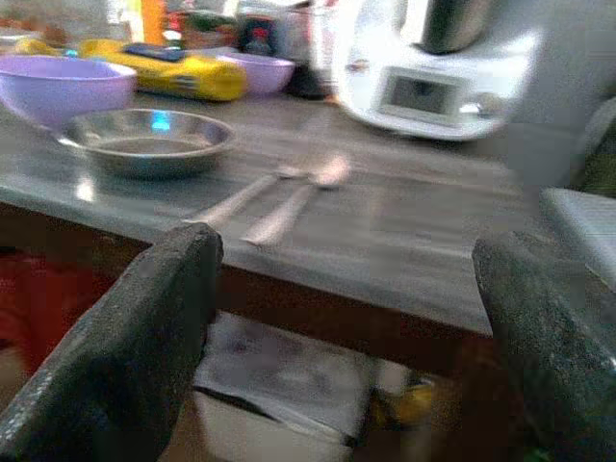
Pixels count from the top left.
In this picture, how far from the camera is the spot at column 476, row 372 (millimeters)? Around 281 mm
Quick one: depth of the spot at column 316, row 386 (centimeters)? Around 75.7 cm
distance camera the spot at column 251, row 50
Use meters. Around 0.856 m
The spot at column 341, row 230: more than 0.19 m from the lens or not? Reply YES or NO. YES
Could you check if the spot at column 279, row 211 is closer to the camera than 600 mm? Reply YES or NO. YES
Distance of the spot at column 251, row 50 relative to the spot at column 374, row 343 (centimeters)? Around 75.7 cm
